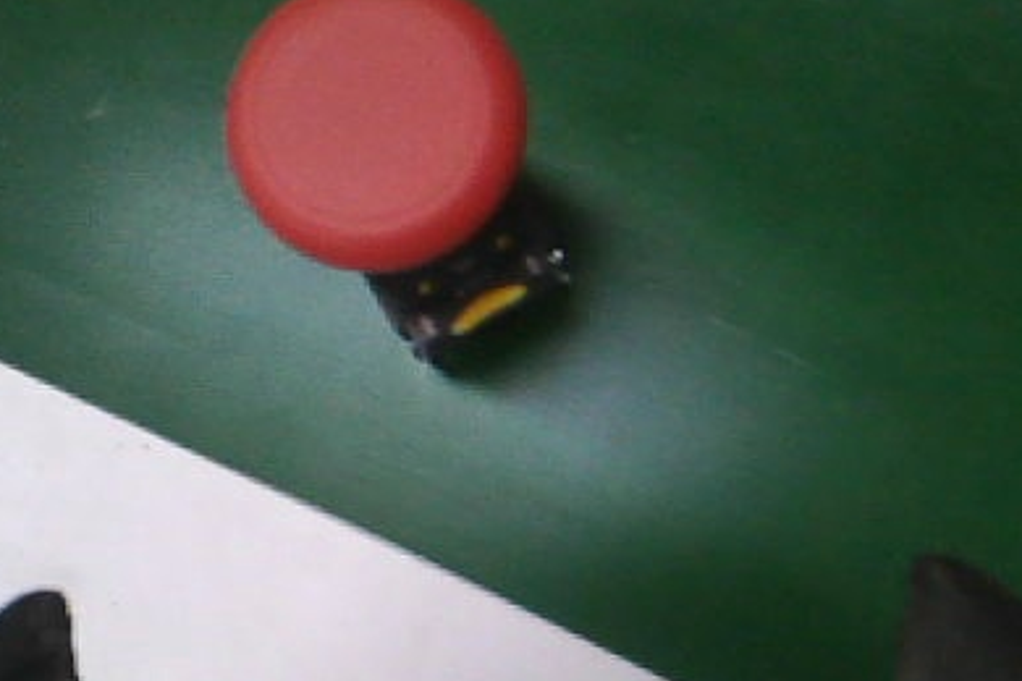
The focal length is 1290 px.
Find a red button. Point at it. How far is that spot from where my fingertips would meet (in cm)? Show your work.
Where the fingertips would meet: at (509, 677), depth ≈ 11.7 cm
Red button: at (376, 92), depth ≈ 16.4 cm
Forward = object depth − fingertip depth = 16.4 − 11.7 = 4.7 cm
Right of the fingertips ≈ -1.6 cm
Down from the fingertips ≈ -6.1 cm
Total distance = √(forward² + right² + down²) = √(4.7² + (-1.6)² + (-6.1)²) = 7.9 cm
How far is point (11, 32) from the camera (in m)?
0.247
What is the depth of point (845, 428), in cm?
21.7
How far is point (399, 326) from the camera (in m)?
0.210
